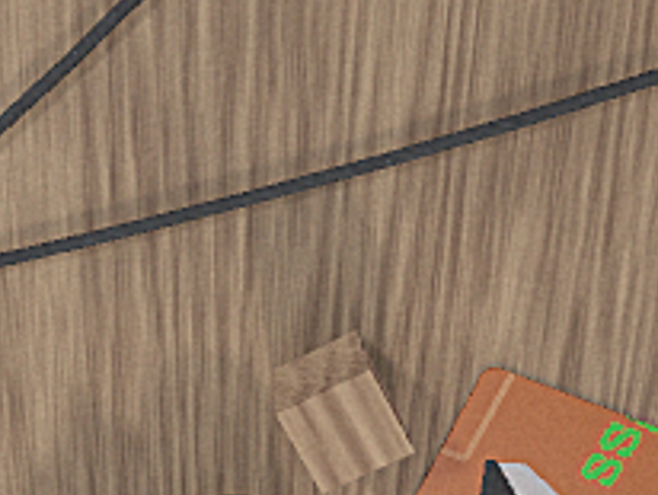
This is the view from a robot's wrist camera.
The camera is separated from the block at (340, 413) by 0.17 m.
When the point at (493, 455) and the point at (413, 33) are compared by camera distance, the farther is the point at (493, 455).
In camera coordinates, the point at (161, 333) has a depth of 0.19 m.
